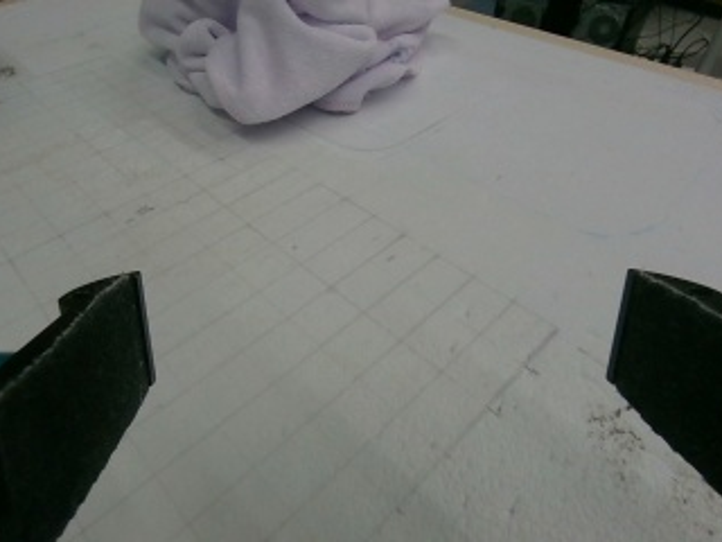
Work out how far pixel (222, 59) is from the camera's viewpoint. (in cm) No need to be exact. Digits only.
28
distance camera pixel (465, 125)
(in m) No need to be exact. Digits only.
0.31
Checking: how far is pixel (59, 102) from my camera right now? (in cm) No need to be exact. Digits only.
32
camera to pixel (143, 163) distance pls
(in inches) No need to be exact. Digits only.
11
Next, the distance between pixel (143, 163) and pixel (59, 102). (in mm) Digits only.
114
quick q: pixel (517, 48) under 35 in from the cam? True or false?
True
